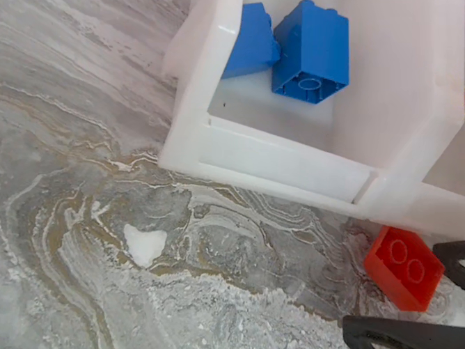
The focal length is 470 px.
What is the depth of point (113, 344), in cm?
21.2
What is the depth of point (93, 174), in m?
0.22
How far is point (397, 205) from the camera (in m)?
0.25
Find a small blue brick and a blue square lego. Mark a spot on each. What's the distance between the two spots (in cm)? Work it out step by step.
Small blue brick: pixel (253, 53), depth ≈ 25.1 cm
Blue square lego: pixel (309, 74), depth ≈ 25.0 cm
Gap across the image ≈ 3.1 cm
Depth gap = 25.1 − 25.0 = 0.1 cm
Total distance = √(gap across the image² + depth gap²) = √(3.1² + 0.1²) = 3.1 cm
